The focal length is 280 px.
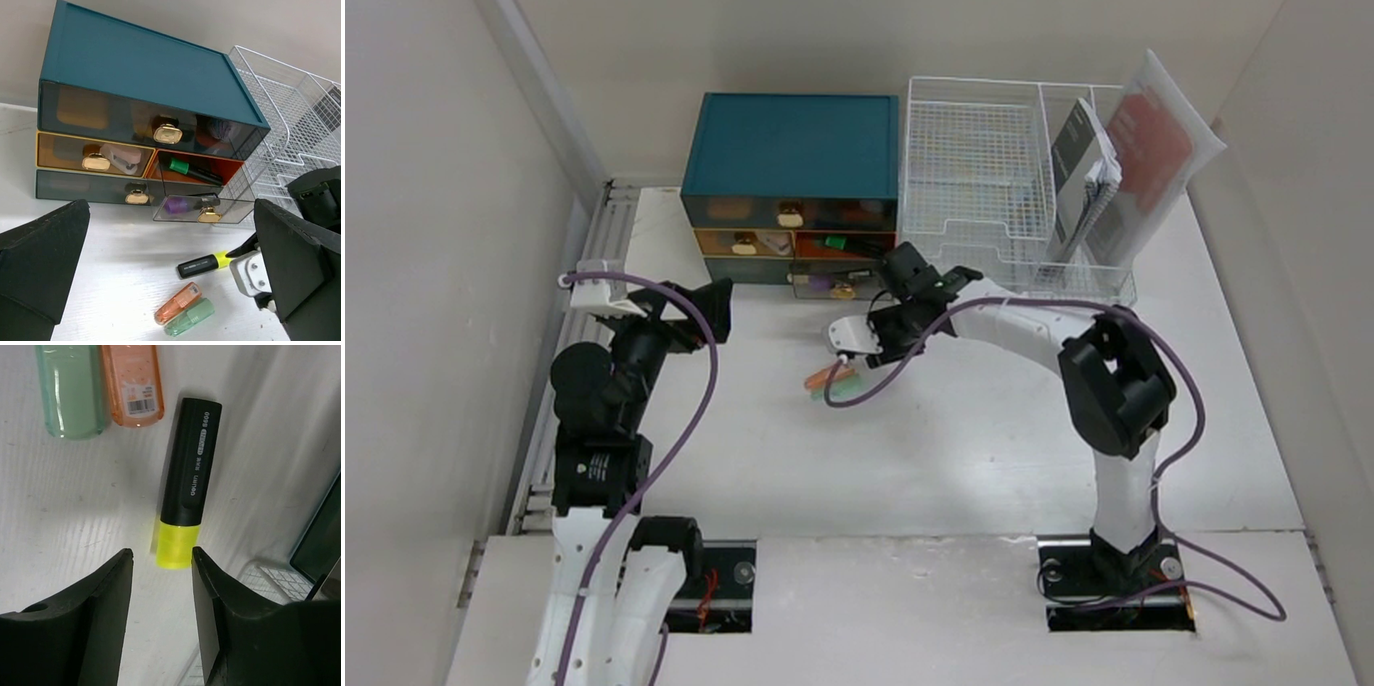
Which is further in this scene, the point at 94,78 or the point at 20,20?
the point at 20,20

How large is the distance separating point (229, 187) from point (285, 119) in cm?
34.2

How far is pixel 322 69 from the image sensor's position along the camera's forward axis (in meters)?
0.716

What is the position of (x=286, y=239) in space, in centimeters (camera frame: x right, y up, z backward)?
(4.4, -2.6, -10.3)

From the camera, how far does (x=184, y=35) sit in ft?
1.920

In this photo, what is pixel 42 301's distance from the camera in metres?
0.102

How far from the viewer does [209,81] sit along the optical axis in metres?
0.460

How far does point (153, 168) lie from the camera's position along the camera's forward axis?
45.1cm

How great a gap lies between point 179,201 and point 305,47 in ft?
1.754

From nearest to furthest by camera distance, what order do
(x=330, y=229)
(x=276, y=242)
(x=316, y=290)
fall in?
(x=316, y=290) < (x=276, y=242) < (x=330, y=229)

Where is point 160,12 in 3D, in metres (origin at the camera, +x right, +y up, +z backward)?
(-0.020, 0.306, -0.540)

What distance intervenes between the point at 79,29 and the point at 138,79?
12.7cm

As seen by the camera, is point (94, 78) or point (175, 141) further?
point (175, 141)

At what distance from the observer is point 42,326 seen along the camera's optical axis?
0.103 m

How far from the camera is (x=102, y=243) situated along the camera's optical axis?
455mm

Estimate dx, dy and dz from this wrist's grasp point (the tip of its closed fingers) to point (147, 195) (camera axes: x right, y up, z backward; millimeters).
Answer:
(-39, -27, -348)

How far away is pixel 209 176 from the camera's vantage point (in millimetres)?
510

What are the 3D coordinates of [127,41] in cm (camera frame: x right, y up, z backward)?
(-6.8, 20.7, -44.7)

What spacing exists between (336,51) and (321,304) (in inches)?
31.02

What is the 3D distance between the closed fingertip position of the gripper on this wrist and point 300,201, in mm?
243

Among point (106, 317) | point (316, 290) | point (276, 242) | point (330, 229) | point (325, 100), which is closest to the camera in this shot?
point (316, 290)

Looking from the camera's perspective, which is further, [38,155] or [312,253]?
[38,155]

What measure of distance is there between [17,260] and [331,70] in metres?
0.851

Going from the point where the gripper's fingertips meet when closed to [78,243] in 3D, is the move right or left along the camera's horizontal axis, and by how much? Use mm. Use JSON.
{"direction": "left", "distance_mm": 45}

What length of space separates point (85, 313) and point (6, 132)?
1.213 feet

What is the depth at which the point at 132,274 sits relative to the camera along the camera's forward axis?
0.440 meters

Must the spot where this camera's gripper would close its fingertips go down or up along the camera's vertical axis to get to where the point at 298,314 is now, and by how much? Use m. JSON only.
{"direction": "down", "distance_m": 0.031}
